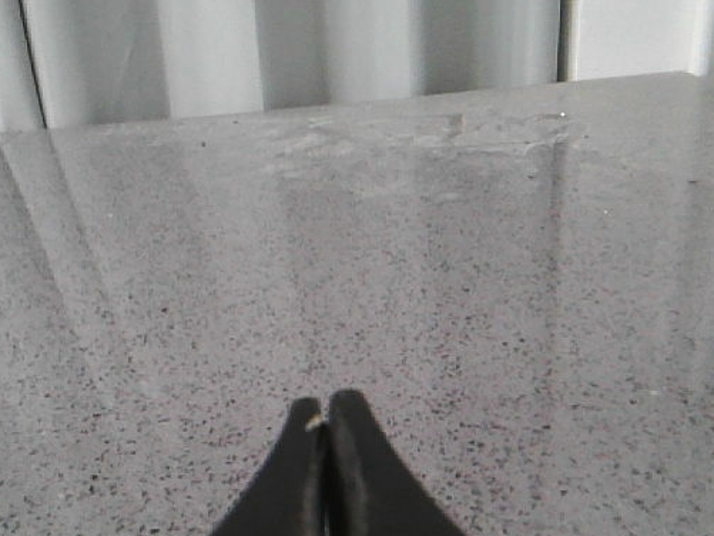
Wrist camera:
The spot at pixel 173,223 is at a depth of 45.1 cm.
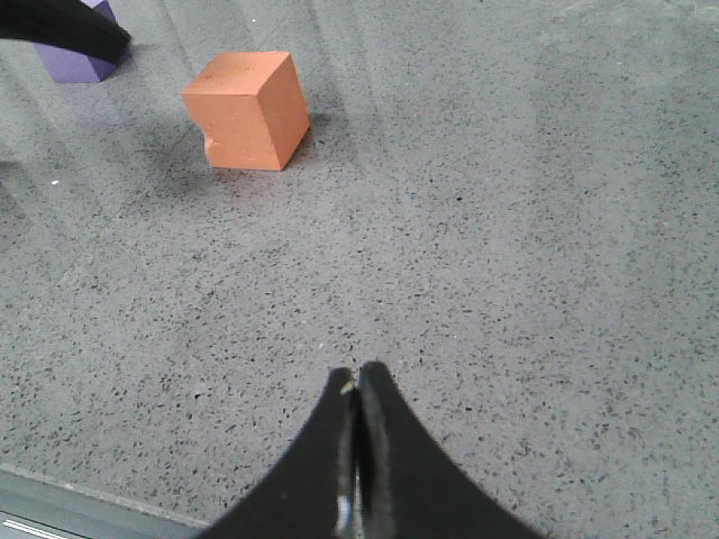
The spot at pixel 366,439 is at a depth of 8.9 cm.
